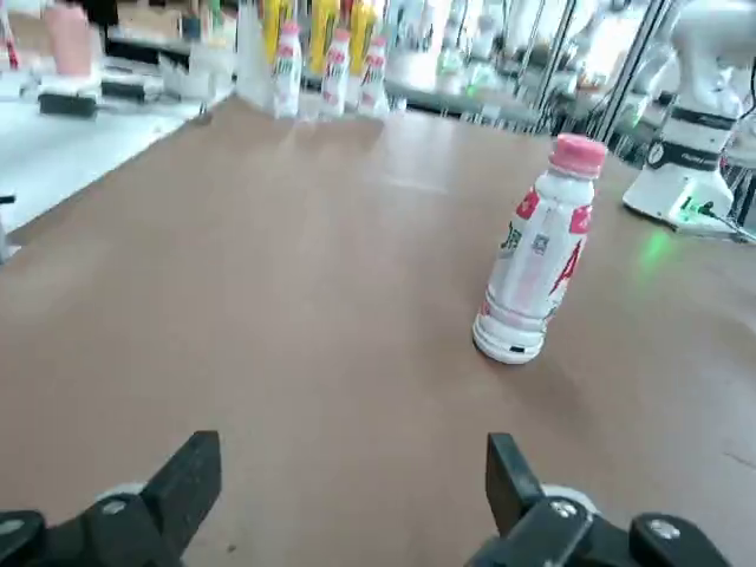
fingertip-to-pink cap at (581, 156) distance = 11 inches
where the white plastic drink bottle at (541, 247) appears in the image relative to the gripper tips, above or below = above
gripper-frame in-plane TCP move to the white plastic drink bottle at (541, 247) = right by 5 inches, up by 2 inches
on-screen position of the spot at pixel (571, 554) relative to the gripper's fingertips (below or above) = below
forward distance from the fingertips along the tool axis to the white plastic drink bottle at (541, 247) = 9 inches
